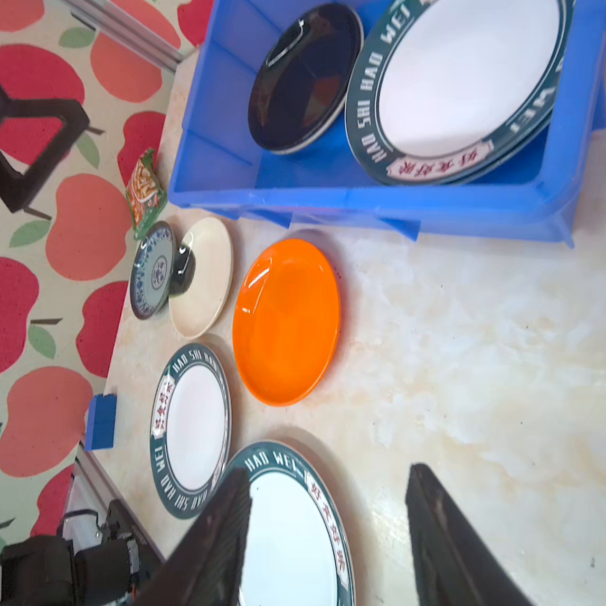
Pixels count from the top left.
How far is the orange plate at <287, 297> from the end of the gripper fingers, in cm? About 26.7cm
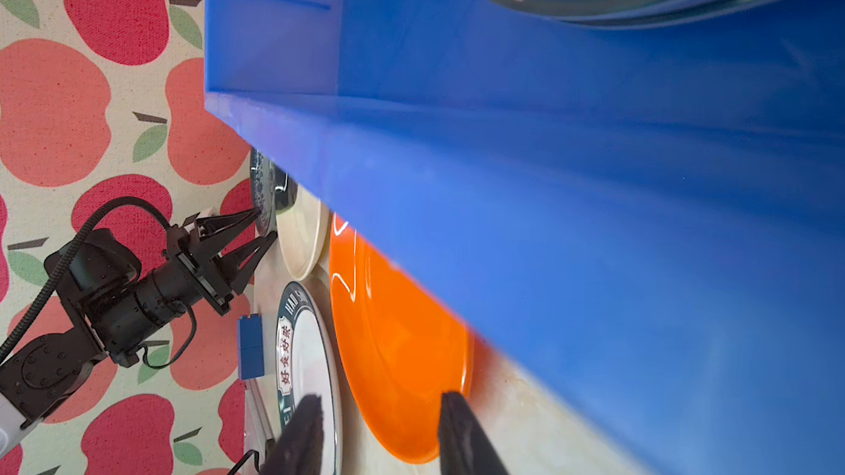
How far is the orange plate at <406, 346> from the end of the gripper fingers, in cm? About 13.1cm
